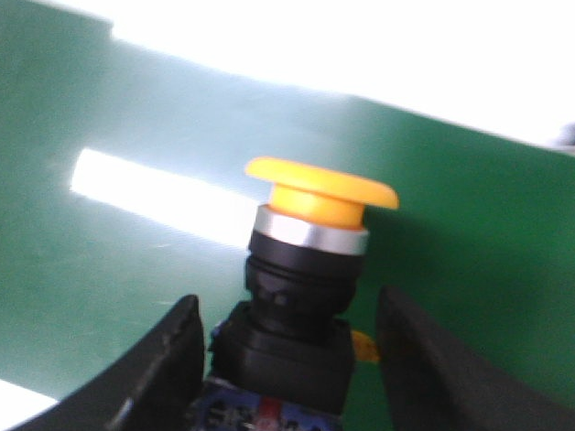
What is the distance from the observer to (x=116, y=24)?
0.190 m

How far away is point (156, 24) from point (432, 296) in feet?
0.529

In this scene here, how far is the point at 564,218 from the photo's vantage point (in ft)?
0.583

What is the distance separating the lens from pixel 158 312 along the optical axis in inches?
7.25

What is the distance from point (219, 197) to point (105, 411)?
0.123m

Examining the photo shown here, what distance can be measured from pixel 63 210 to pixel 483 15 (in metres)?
0.196

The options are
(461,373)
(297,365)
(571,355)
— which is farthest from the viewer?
(571,355)

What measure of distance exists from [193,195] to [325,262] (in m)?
0.100

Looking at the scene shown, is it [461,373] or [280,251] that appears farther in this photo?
[280,251]

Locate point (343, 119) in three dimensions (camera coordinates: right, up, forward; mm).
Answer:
(23, 39, 183)

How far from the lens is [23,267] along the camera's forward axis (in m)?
0.187

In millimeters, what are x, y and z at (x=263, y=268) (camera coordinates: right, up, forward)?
(-6, -12, 103)

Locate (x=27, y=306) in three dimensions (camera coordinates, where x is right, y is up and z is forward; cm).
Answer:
(-10.6, -3.7, 18.7)

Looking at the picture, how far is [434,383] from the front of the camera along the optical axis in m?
0.078

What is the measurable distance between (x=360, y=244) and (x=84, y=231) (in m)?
0.130

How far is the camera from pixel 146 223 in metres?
0.186

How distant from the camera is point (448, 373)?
76 millimetres

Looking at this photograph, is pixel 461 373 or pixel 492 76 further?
pixel 492 76

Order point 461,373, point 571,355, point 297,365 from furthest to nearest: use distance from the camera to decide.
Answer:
point 571,355, point 297,365, point 461,373

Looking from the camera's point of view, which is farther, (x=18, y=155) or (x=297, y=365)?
(x=18, y=155)

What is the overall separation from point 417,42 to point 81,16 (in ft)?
0.471

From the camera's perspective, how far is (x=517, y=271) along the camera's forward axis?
7.01 inches

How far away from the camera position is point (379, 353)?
0.114 m
